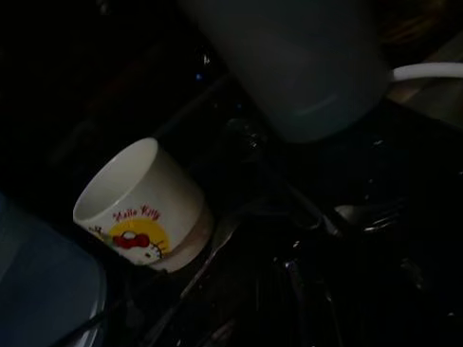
How about the small cartoon cup, does it exceed 0.08m across? Answer: yes
